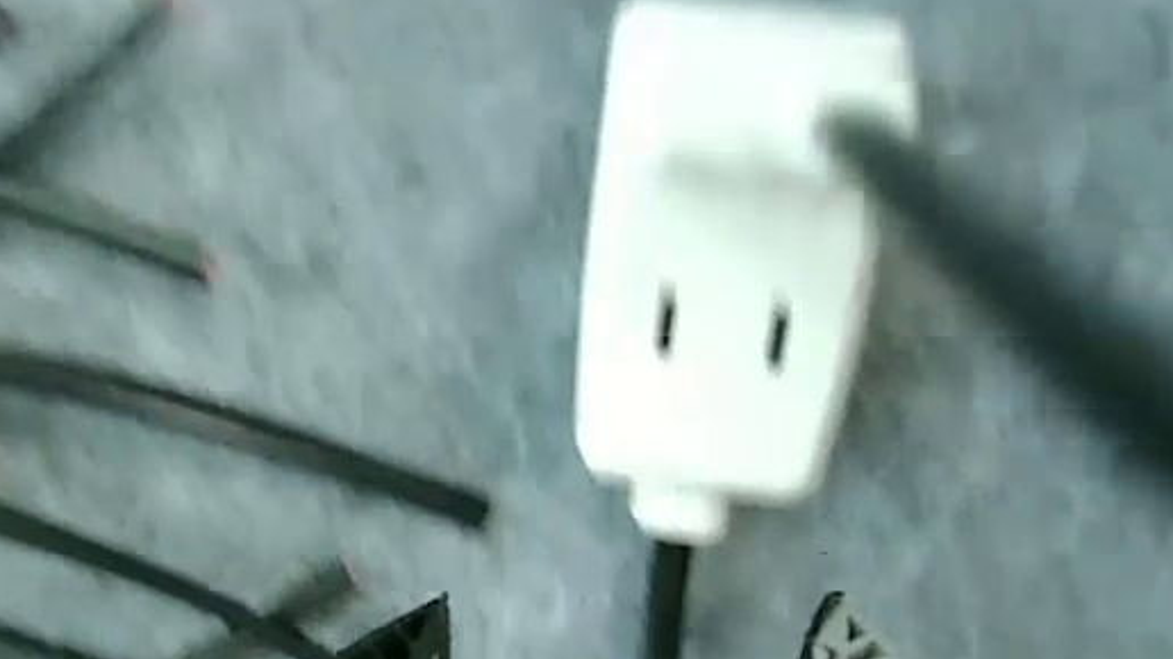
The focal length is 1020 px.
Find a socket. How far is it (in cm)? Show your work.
Location: (739, 278)
Edges: (585, 253), (872, 288)
Apparent size = sqrt((872 - 585)**2 + (288 - 253)**2) = 289 px
Actual size ~ 3.0 cm
Depth = focal length * actual size / apparent size = 1020 * 3.0 / 289 = 10.6 cm
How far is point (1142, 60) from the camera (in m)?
0.113
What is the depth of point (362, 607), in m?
0.148
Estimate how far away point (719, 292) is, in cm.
10.8
